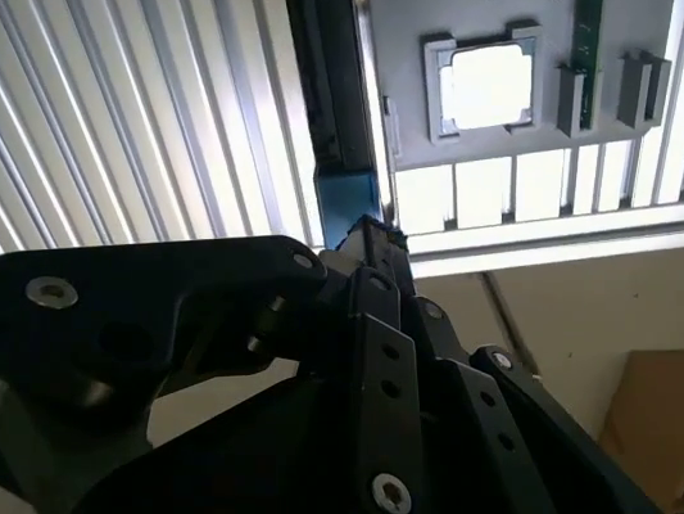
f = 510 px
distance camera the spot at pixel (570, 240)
~35.0 centimetres.

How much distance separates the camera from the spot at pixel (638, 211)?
~33.6 centimetres.

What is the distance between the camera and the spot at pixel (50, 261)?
~8.0 centimetres.

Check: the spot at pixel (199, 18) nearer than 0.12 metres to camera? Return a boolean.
False

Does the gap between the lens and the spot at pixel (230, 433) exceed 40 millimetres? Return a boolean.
True

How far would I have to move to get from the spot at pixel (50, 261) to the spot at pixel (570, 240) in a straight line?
~33.9 centimetres.

